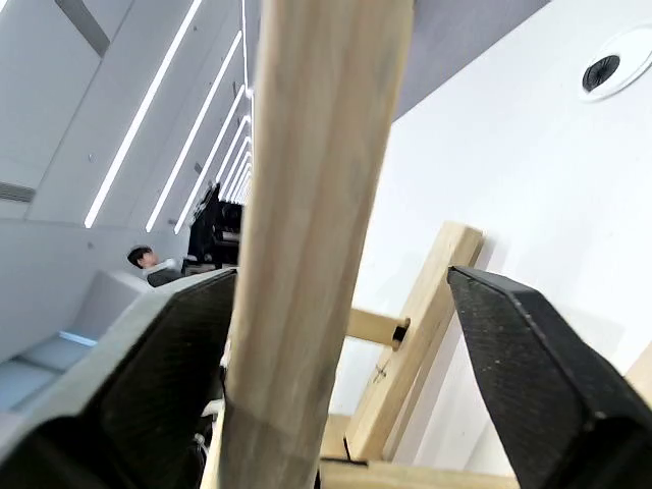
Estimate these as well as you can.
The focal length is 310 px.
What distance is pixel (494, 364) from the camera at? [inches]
Approximately 2.8 inches
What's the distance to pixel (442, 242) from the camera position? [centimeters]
Approximately 29.0 centimeters
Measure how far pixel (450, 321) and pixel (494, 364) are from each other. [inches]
Approximately 8.4 inches
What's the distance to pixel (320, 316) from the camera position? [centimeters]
Approximately 7.4 centimeters
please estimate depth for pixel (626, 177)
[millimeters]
Approximately 183 millimeters
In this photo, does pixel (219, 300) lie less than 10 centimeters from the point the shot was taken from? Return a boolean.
True
